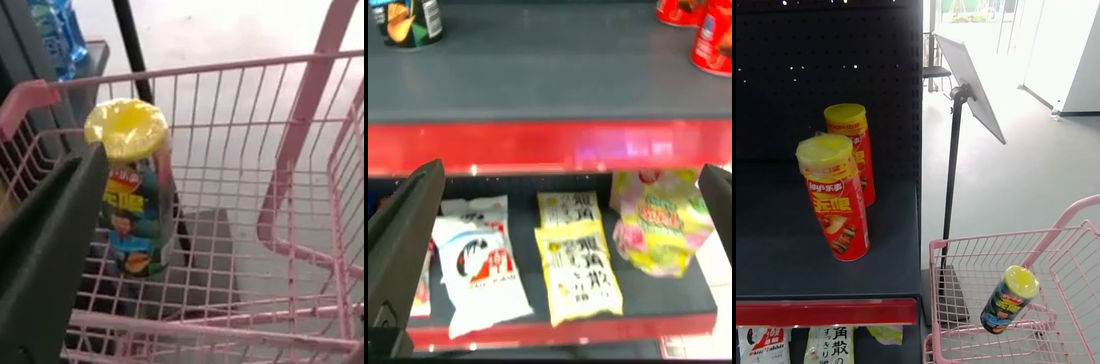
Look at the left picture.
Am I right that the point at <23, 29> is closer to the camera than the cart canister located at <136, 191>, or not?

No

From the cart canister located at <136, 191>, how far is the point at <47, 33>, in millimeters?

591

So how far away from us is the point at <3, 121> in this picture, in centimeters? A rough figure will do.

59

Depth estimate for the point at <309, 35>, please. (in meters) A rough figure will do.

1.98

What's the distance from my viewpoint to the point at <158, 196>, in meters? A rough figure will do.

0.46

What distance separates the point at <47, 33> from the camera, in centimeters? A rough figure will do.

94

